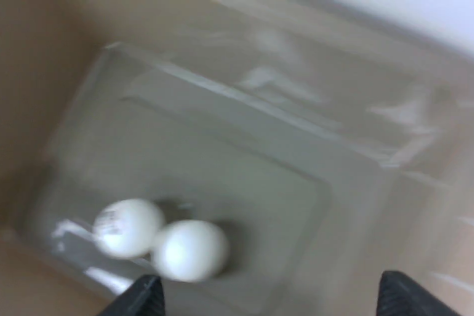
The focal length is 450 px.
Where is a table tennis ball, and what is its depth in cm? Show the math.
Location: (128, 223)
Opposite edges: (128, 199), (128, 258)
Size in the image = 258 - 199 = 59 px
True size ≈ 3.8 cm
Distance from the camera = focal length * true size / size in the image = 450 * 3.8 / 59 = 29.0 cm
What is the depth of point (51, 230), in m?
0.331
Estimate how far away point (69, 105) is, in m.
0.345
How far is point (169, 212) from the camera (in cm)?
31.8
